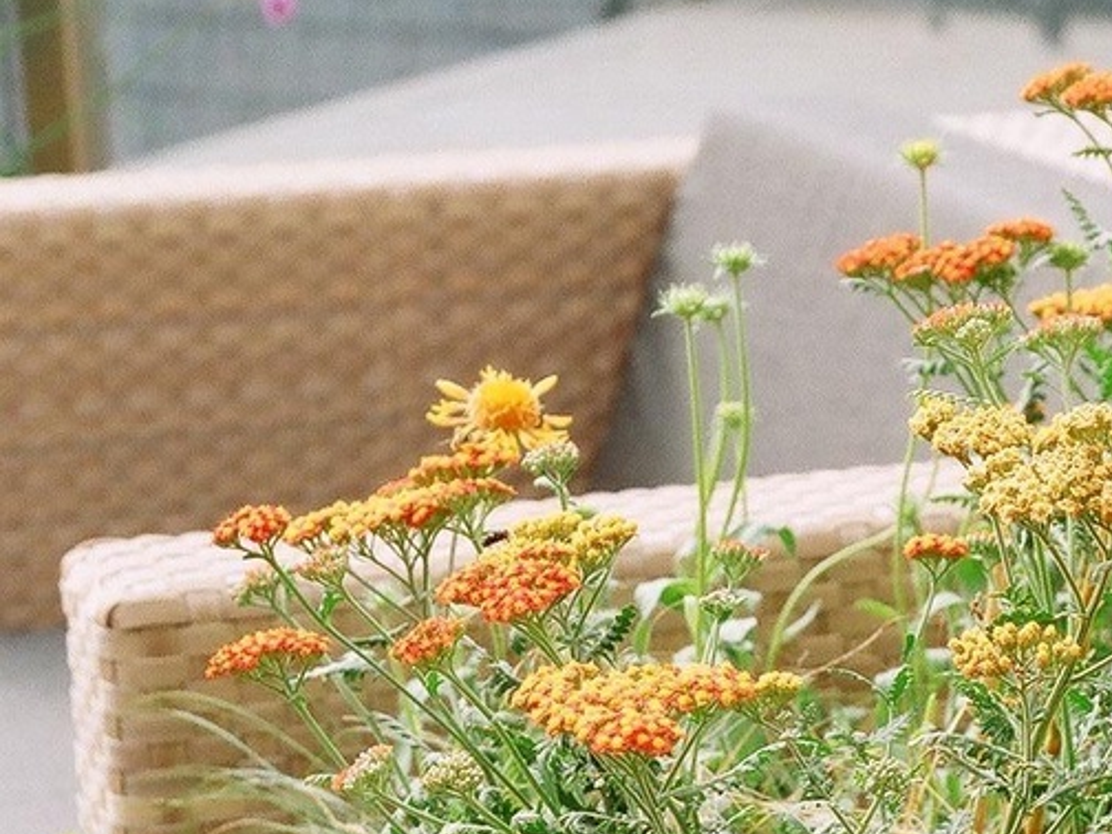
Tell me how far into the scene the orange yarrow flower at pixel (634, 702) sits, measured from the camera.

5.1 feet

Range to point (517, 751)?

5.5 feet

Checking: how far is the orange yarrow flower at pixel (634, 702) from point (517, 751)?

0.4 feet

